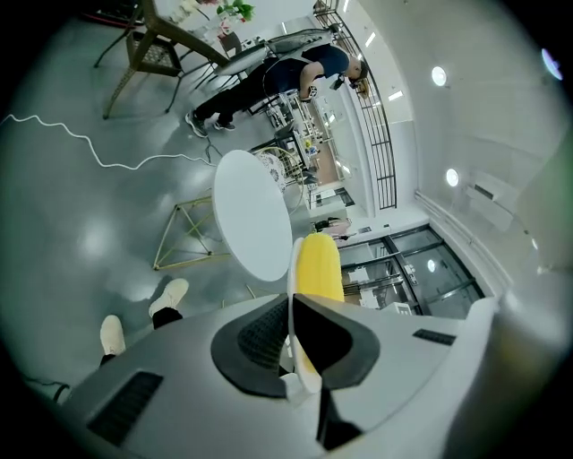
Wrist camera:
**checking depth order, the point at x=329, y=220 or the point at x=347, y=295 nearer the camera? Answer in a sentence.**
Looking at the point at x=329, y=220 and the point at x=347, y=295, the camera sits closer to the point at x=347, y=295.

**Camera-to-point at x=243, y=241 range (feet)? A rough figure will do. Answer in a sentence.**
In this image, the depth of the point at x=243, y=241 is roughly 1ft.

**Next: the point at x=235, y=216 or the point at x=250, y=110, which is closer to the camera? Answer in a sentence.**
Of the point at x=235, y=216 and the point at x=250, y=110, the one in front from the camera's view is the point at x=235, y=216.

